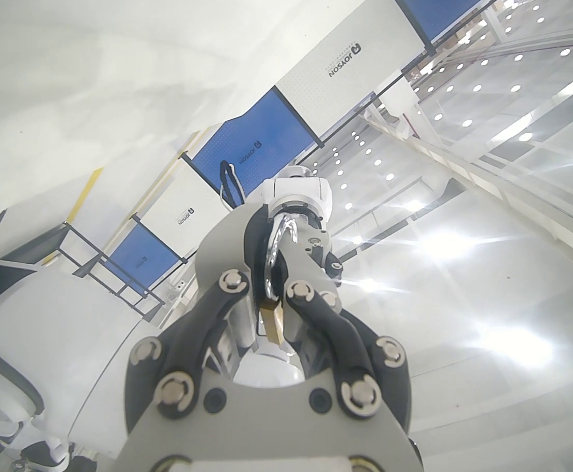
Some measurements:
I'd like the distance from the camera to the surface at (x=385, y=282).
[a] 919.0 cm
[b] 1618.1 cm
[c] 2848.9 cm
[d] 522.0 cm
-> d
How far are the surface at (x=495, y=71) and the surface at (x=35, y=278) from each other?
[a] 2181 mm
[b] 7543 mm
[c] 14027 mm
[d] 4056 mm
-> b
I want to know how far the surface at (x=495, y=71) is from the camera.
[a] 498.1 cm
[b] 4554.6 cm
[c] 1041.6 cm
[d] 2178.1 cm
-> a
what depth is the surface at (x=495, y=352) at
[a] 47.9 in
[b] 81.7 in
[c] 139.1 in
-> c
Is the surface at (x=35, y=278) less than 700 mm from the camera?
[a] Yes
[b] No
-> a
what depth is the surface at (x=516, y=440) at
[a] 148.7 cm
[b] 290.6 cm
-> b
